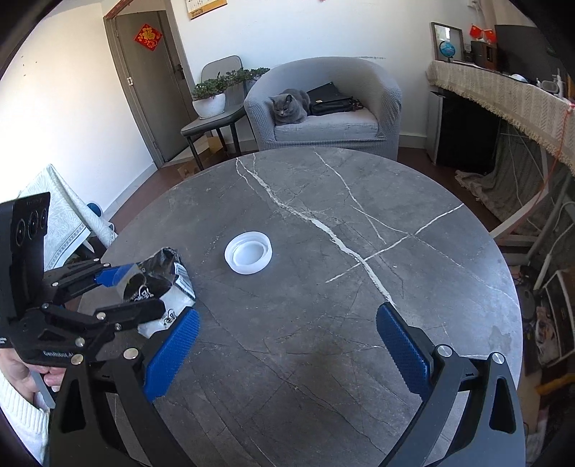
- depth to the point at <196, 75>: 125.7 centimetres
- camera-to-point at <323, 188> distance: 24.3 centimetres
- the point at <215, 177>-to-point at <313, 116> depth gap: 62.2 centimetres
- more distant of the point at <211, 66> / the point at <108, 264>: the point at <211, 66>
- the point at <194, 69> depth value: 121.7 centimetres
